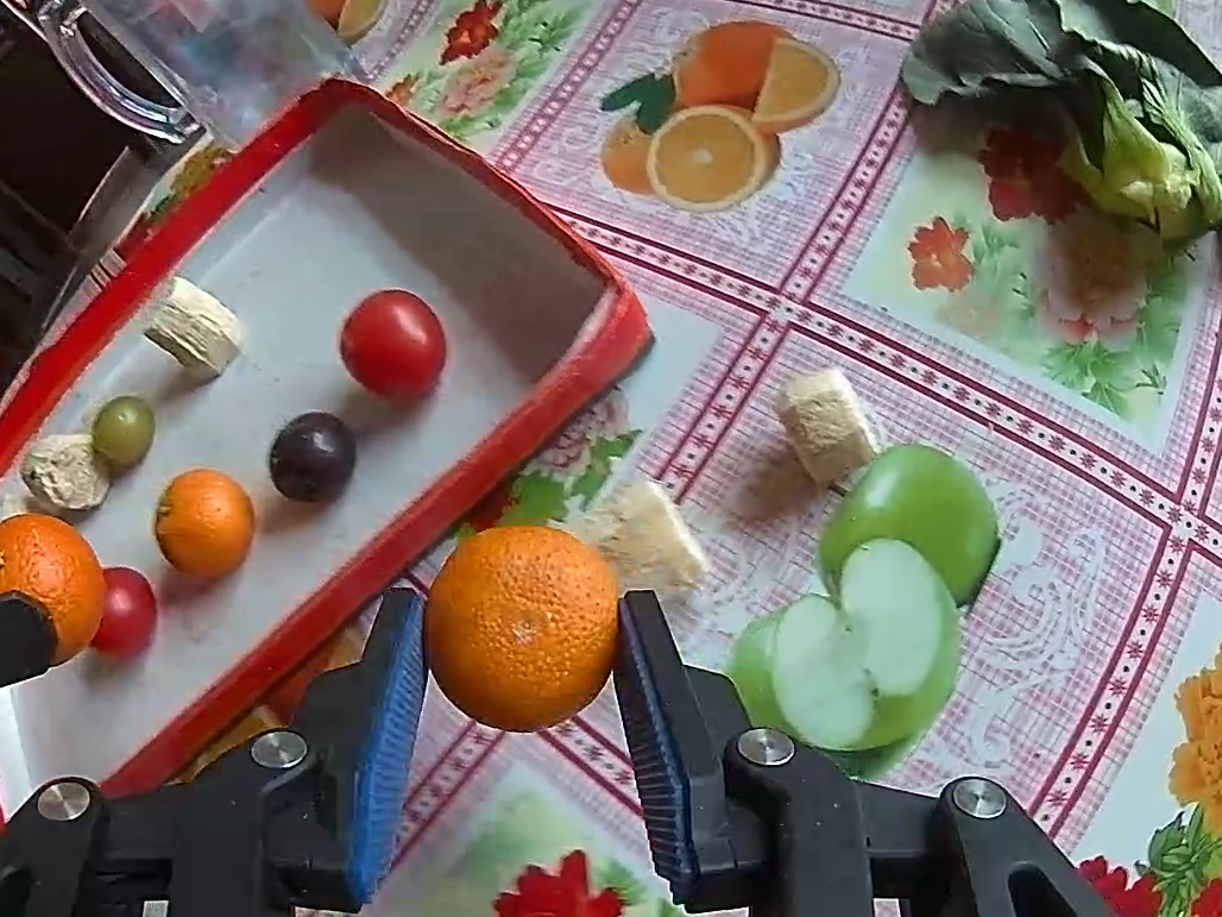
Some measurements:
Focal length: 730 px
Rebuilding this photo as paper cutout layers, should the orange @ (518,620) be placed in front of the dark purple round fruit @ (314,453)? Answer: yes
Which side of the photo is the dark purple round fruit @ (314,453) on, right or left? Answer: left
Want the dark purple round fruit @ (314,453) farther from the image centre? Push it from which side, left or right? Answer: right
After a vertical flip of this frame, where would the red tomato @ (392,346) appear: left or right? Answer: left
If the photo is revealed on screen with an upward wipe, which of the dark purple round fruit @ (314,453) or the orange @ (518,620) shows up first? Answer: the orange
